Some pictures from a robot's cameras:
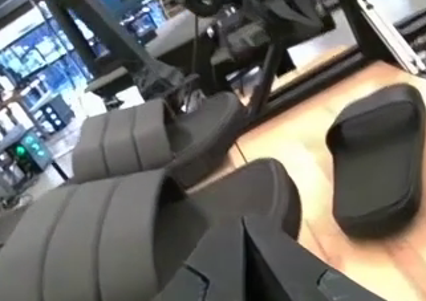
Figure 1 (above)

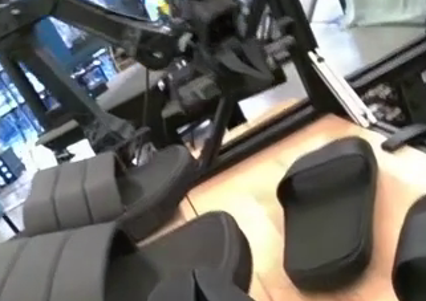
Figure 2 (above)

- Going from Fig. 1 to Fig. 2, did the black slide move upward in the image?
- no
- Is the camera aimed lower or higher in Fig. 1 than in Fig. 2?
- lower
